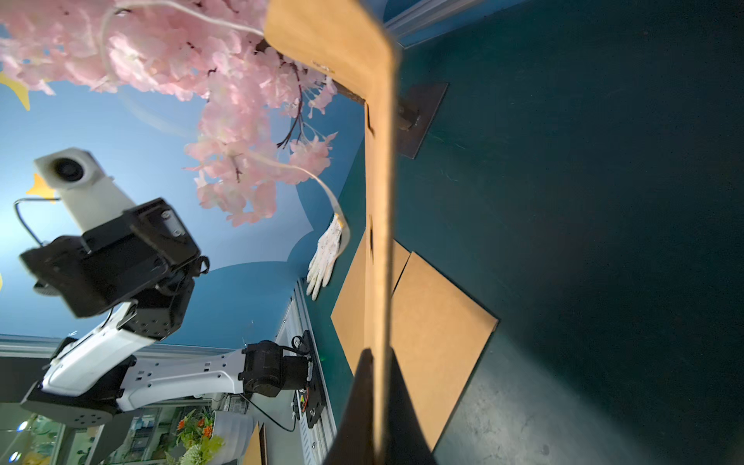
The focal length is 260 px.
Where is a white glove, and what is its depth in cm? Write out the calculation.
Pixel: (324, 259)
Edge pixels: (311, 293), (337, 217)
Apparent span = sqrt((337 - 311)**2 + (293 - 217)**2) = 80 px
Actual span ~ 22.4 cm
Depth = focal length * actual span / apparent span = 260 * 22.4 / 80 = 72.8 cm
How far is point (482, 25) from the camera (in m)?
0.46
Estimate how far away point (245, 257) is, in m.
0.80
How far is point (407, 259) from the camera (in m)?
0.44
